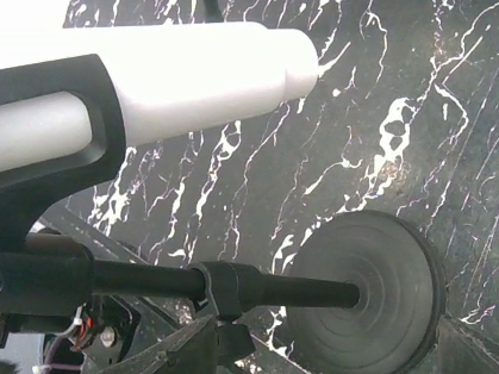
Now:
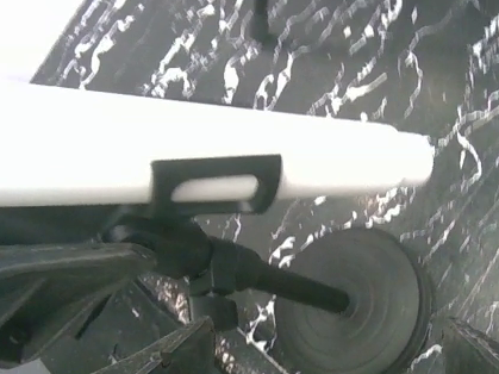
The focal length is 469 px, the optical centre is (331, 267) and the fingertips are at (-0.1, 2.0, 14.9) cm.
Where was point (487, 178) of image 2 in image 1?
[476, 125]
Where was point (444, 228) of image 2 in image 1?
[441, 190]
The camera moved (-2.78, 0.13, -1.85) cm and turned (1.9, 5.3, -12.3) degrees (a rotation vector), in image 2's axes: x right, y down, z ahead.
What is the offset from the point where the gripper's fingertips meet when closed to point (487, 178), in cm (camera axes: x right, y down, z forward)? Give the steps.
In image 1: (476, 125)
Lens distortion: small
Without the rotation = (476, 125) rotated by (-1.9, -5.3, 12.3) degrees = (453, 173)
Disparity in x = 453 - 487 = -34 px
Pixels from centre = 453 - 331 = 122 px
Depth = (focal length × move right - pixels from centre × move ahead) / disparity = (469 × (-2.78) - 122 × (-1.85)) / (-34) = (-1303.82 - (-225.7)) / (-34) = -1078.12 / (-34) = 31.7 cm
Right of the camera = (x - centre x) × depth / focal length = (487 - 331) × 31.7 / 469 = 10.5 cm
Down from the camera = (y - centre y) × depth / focal length = (178 - 267) × 31.7 / 469 = -6.0 cm
From the fingertips = (right, down, depth) - fingertips = (10.5, -6.0, 31.7) - (-0.1, 2.0, 14.9) = (10.6, -8.0, 16.8) cm
Is that point where the fingertips would close? no
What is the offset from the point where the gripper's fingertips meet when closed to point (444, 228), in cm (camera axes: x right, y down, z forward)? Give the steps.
In image 1: (441, 190)
Lens distortion: small
Without the rotation = (441, 190) rotated by (-1.9, -5.3, 12.3) degrees = (408, 227)
Disparity in x = 408 - 444 = -36 px
Pixels from centre = 408 - 331 = 77 px
Depth = (focal length × move right - pixels from centre × move ahead) / disparity = (469 × (-2.78) - 77 × (-1.85)) / (-36) = (-1303.82 - (-142.45)) / (-36) = -1161.37 / (-36) = 32.3 cm
Right of the camera = (x - centre x) × depth / focal length = (444 - 331) × 32.3 / 469 = 7.8 cm
Down from the camera = (y - centre y) × depth / focal length = (228 - 267) × 32.3 / 469 = -2.7 cm
From the fingertips = (right, down, depth) - fingertips = (7.8, -2.7, 32.3) - (-0.1, 2.0, 14.9) = (7.9, -4.7, 17.4) cm
Is that point where the fingertips would close? no
